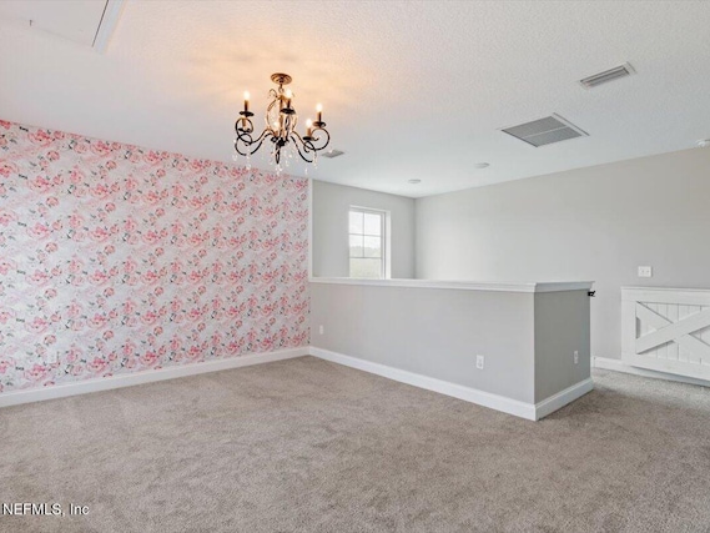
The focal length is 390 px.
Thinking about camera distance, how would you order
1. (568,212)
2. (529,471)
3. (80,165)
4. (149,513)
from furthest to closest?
1. (568,212)
2. (80,165)
3. (529,471)
4. (149,513)

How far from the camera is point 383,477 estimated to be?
2.24 meters

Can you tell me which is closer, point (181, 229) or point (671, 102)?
point (671, 102)

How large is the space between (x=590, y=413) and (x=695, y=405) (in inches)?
42.4

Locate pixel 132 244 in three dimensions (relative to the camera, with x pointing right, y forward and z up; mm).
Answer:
(-2336, 4090, 236)

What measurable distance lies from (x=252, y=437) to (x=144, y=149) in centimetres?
322

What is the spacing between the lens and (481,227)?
6.04 meters

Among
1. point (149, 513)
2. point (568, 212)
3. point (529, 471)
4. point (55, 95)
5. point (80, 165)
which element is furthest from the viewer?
point (568, 212)

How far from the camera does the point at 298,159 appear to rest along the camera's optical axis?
4.66m

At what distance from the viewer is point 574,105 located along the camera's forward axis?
10.1ft

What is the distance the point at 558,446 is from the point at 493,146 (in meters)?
2.87

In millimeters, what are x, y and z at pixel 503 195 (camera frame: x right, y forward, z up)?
(2169, 5756, 1041)

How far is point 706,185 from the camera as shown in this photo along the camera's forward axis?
409 cm

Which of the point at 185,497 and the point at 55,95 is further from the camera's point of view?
the point at 55,95

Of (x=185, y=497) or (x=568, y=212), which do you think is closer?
(x=185, y=497)

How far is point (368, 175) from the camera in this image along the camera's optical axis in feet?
17.4

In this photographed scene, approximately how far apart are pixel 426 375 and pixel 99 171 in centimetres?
385

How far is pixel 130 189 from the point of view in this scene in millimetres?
4078

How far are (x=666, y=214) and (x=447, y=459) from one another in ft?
12.7

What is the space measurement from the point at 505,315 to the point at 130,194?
3.88 m

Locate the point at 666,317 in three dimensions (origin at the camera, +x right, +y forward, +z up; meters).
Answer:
(3.32, 4.21, -0.54)

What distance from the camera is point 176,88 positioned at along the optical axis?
278 centimetres

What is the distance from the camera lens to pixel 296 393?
149 inches
